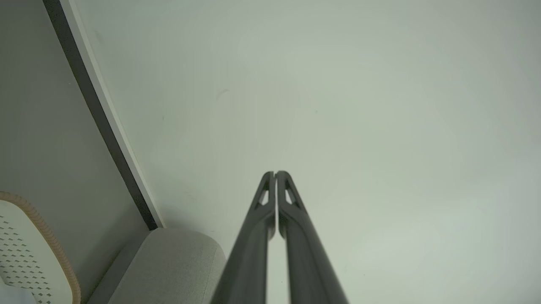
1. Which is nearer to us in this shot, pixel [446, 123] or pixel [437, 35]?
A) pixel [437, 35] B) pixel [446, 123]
A
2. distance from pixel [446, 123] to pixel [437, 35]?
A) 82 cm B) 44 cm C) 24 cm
C
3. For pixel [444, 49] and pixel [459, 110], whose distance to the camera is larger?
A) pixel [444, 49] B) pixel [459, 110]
B
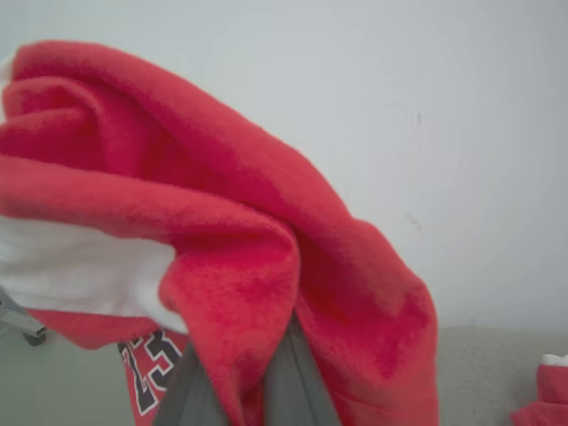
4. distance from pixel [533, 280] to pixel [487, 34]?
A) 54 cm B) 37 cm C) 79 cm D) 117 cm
B
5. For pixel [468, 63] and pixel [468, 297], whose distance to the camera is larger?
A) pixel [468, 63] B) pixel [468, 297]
B
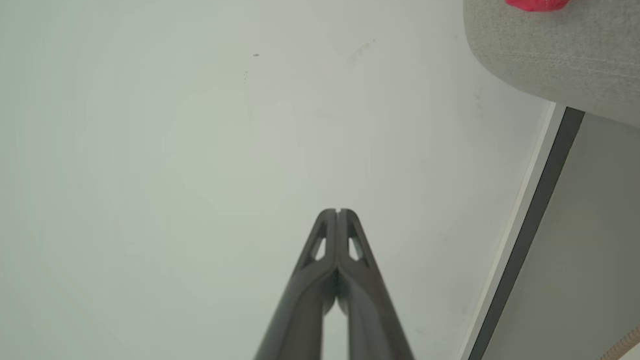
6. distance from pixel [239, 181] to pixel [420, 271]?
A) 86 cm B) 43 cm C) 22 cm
B
